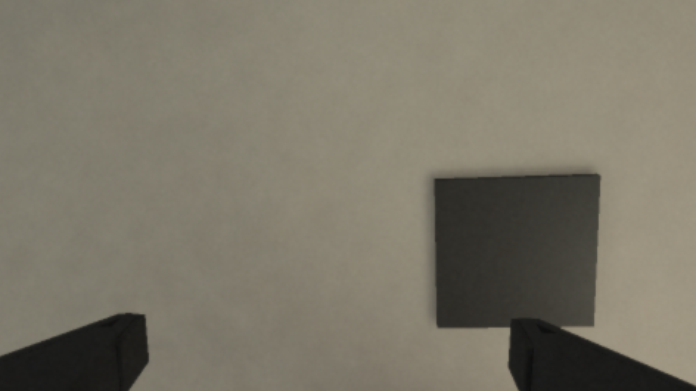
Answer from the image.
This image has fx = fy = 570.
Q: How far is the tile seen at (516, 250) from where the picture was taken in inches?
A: 10.9
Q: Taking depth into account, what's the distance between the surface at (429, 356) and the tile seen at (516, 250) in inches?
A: 2.8
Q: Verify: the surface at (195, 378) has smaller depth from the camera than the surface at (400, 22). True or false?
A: false
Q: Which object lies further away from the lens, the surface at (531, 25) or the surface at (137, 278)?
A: surface at (137, 278)
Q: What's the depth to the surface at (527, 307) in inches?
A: 11.2
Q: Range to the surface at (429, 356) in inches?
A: 11.8
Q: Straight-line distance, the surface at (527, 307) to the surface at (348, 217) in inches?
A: 3.8
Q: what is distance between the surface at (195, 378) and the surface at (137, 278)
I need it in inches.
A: 2.5
